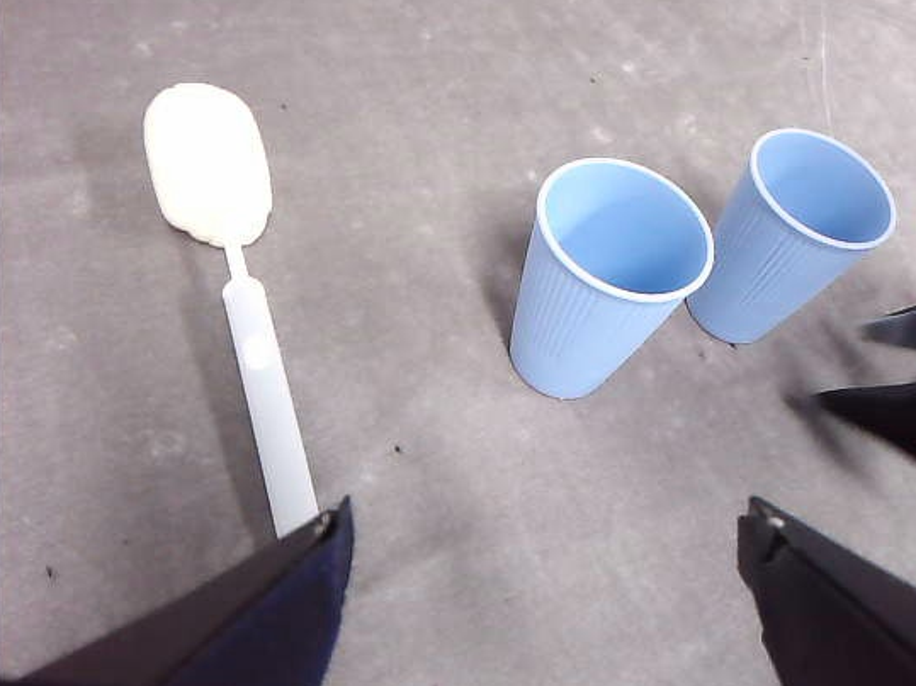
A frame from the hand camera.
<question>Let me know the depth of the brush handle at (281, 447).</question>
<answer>33.7 cm, roughly.</answer>
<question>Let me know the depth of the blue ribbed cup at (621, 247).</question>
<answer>39.9 cm, roughly.</answer>
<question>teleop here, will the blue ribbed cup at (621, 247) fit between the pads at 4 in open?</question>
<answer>yes</answer>
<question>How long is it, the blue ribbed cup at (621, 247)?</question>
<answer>Around 11.5 cm long.</answer>
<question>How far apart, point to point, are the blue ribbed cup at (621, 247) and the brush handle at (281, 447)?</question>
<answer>~19.3 cm</answer>
